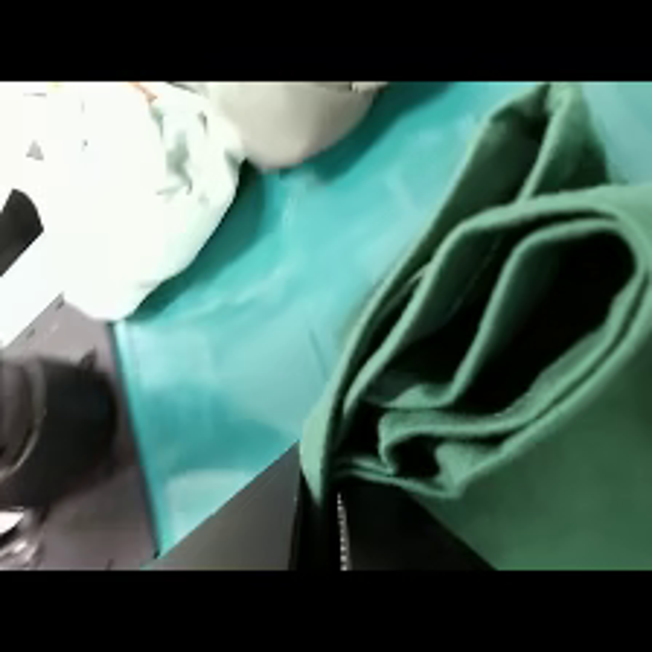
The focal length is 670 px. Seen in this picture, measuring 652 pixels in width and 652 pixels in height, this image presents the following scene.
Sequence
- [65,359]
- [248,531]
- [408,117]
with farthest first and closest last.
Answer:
[65,359] → [408,117] → [248,531]

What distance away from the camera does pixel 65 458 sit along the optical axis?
0.55 m

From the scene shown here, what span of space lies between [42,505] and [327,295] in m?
0.33

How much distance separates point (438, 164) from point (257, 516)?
33.6 centimetres

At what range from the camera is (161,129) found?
0.51m

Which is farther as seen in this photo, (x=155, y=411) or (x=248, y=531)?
(x=155, y=411)

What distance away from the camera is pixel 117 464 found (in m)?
0.56

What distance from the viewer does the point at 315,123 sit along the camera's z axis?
1.397 feet

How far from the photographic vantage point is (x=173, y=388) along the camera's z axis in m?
0.53

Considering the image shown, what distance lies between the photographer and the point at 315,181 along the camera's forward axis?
0.47m

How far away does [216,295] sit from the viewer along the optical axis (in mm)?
518

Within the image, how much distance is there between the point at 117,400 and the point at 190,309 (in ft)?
0.36

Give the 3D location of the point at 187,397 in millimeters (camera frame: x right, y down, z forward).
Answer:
(-74, 27, 520)

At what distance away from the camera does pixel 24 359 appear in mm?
558

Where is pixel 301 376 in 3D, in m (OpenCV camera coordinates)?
(0.012, 0.010, 0.451)

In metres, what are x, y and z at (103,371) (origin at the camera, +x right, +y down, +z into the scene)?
(-0.160, 0.008, 0.595)

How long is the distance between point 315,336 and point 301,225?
84mm

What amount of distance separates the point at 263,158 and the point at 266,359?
0.14m

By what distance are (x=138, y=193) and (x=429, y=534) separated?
0.46 metres

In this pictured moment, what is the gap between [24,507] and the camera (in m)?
0.59

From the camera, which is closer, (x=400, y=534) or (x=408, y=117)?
(x=400, y=534)

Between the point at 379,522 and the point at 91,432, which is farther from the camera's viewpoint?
the point at 91,432

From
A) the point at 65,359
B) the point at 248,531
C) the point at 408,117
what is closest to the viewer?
the point at 248,531
